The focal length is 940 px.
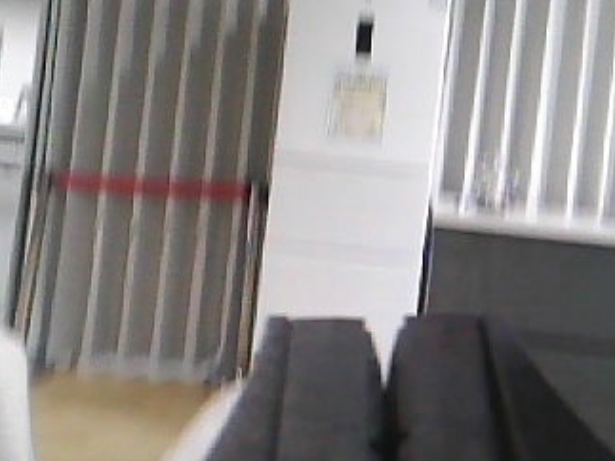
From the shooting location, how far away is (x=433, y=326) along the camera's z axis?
0.111 metres

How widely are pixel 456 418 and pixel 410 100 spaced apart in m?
3.088

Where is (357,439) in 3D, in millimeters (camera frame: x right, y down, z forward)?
(5, 20, 93)

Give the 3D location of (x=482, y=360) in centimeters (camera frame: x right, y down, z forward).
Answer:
(1.9, 1.4, 10.5)

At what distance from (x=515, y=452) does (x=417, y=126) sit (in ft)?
10.161

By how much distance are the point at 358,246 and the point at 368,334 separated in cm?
312.3

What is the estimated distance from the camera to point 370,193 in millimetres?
3199

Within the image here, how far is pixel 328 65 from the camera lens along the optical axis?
3150 millimetres

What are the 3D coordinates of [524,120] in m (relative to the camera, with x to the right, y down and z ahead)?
(0.854, -0.428, 3.624)

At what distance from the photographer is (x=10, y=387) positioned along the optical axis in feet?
4.057

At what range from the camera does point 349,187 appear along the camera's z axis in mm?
3204

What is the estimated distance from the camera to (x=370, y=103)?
10.337ft

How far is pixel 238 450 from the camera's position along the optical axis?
0.092 m

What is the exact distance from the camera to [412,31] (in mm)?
3094

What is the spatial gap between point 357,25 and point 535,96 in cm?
89.8

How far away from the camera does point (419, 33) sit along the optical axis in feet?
10.144
